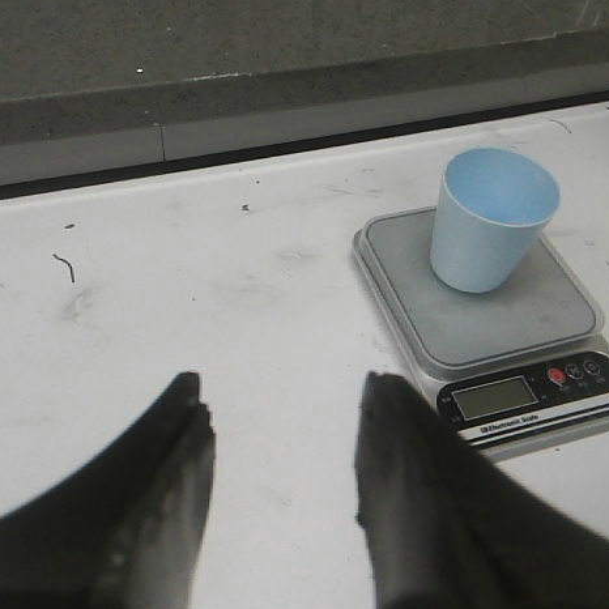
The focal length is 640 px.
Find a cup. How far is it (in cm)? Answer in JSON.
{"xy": [498, 196], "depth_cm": 45.3}
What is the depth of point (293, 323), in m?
0.481
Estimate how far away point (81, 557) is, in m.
0.064
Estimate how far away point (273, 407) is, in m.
0.435
